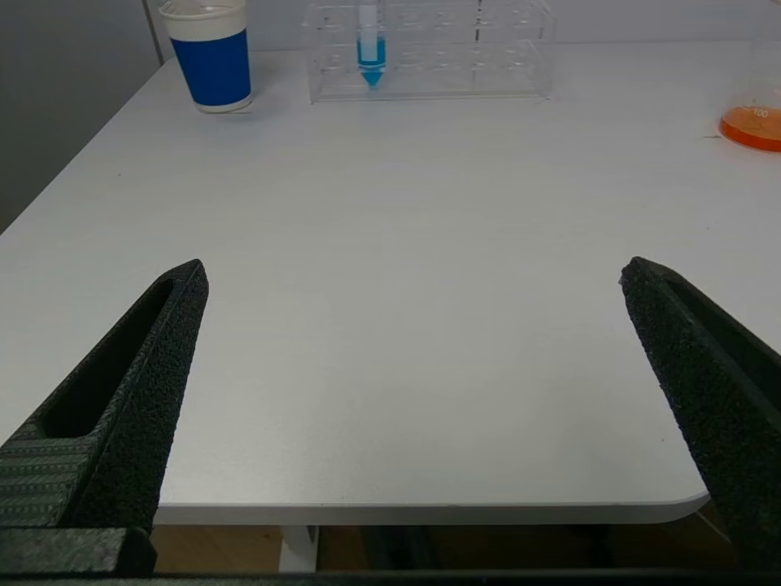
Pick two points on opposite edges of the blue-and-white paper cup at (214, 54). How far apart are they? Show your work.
Actual span ≈ 6.7 cm
Edges: (177, 57), (248, 52)
Apparent span = √((248 − 177)² + (57 − 52)²) = 71 px
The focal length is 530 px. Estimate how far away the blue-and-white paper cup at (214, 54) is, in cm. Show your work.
Distance from the camera = focal length × actual span ÷ apparent span = 530 × 6.7 ÷ 71 = 50.0 cm
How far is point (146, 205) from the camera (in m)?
0.409
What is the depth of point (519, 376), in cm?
26.9
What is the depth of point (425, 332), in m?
0.295
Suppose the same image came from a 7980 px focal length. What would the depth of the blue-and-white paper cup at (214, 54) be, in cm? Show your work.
Distance from the camera = focal length × actual span ÷ apparent span = 7980 × 6.7 ÷ 71 = 753.0 cm
